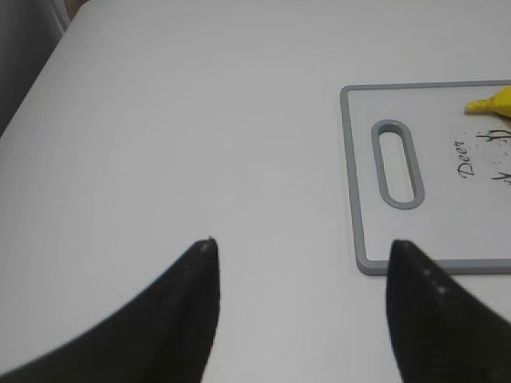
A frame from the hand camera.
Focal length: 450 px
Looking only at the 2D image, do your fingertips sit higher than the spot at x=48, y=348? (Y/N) Y.
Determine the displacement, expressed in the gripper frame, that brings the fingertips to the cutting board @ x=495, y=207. Right by 17.5cm; down by 11.2cm; forward by 26.1cm.
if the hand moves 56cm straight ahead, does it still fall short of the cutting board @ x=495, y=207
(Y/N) N.
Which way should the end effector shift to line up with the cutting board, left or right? Right.
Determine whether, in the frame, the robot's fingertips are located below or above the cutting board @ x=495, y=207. Below.
